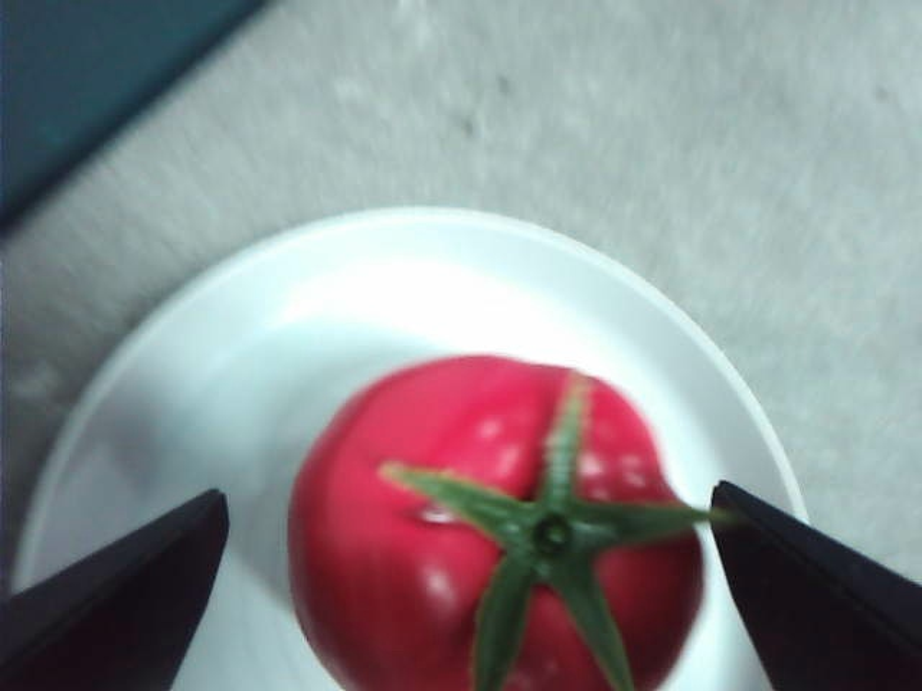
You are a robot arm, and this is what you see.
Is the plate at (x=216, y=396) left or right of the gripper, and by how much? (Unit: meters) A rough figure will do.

Left by 0.07 m

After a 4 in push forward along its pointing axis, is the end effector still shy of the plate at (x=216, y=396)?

No

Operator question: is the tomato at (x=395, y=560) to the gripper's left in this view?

Yes

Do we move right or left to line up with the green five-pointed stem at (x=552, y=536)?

Right

